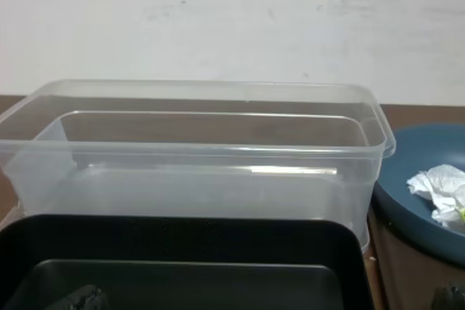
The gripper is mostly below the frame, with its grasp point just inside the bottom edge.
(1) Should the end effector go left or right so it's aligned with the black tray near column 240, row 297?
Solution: left
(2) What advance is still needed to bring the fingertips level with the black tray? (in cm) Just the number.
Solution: 15.1
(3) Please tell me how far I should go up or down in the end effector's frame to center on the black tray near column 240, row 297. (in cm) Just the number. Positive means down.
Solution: 14.7
